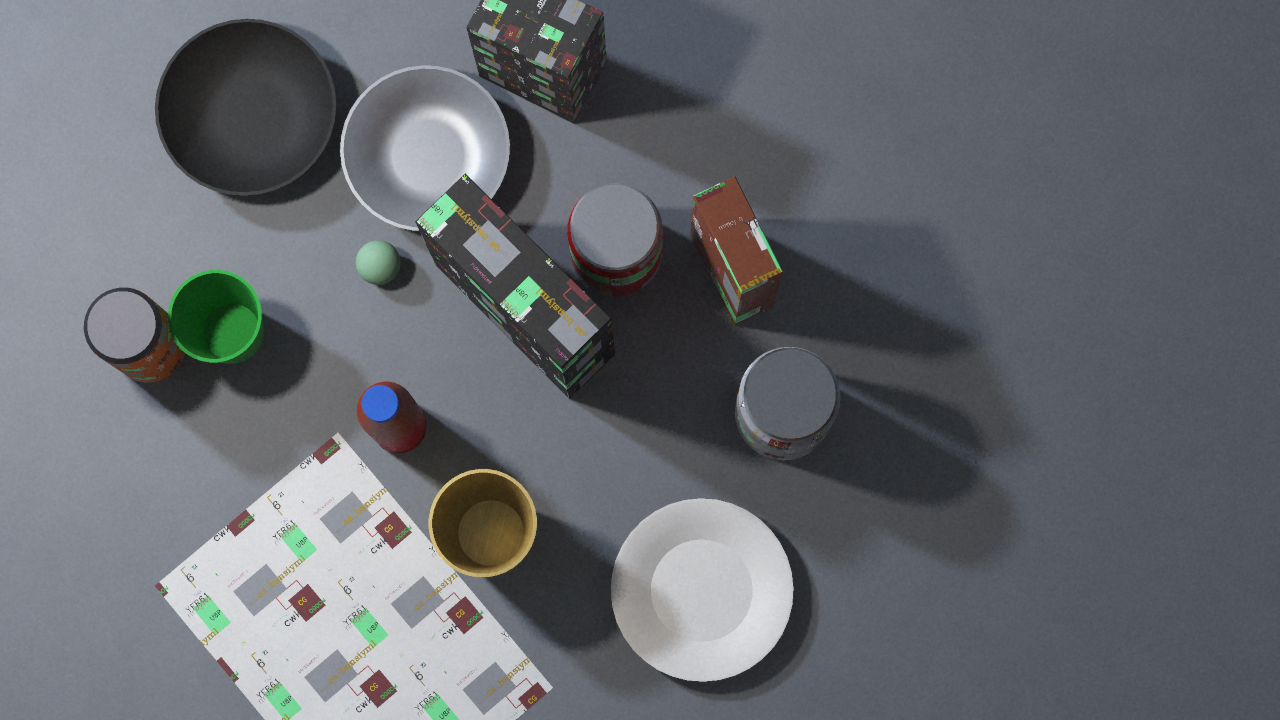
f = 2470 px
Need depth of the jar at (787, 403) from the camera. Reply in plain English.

Its depth is about 207 centimetres.

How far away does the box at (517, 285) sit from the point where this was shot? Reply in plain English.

202 centimetres from the camera.

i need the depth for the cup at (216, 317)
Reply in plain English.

Roughly 221 centimetres.

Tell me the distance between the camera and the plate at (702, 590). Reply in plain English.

Approximately 217 centimetres.

